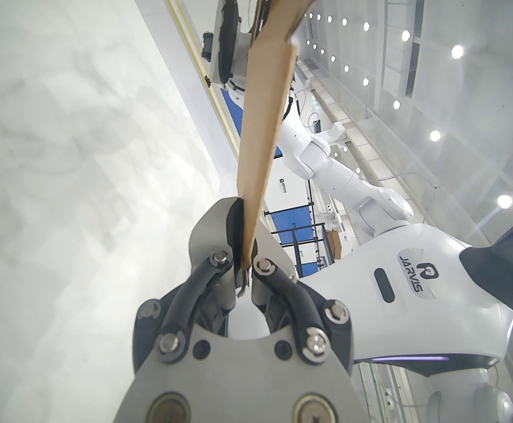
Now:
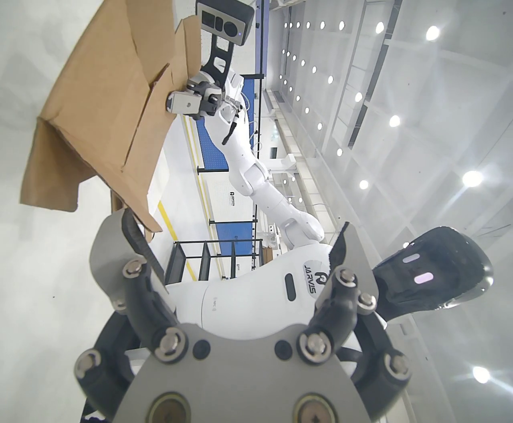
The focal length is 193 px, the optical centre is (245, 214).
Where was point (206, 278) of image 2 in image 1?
hidden
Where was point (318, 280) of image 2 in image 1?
[423, 274]
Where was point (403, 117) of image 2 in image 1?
[467, 45]
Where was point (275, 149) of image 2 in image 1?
[317, 122]
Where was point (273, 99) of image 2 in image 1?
[306, 69]
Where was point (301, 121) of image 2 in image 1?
[342, 82]
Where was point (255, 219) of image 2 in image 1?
[310, 202]
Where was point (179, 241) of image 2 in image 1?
hidden
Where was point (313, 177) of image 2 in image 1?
[368, 141]
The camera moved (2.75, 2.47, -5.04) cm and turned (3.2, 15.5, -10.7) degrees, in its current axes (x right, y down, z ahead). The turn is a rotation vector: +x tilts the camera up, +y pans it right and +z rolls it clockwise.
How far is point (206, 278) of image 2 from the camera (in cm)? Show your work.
Match in image 1: hidden, so can't triangulate
Depth by eye: about 217.1 cm
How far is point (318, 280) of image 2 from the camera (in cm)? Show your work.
Match in image 1: (423, 274)
Lens distortion: too large to triangulate
Depth by eye: about 44.4 cm
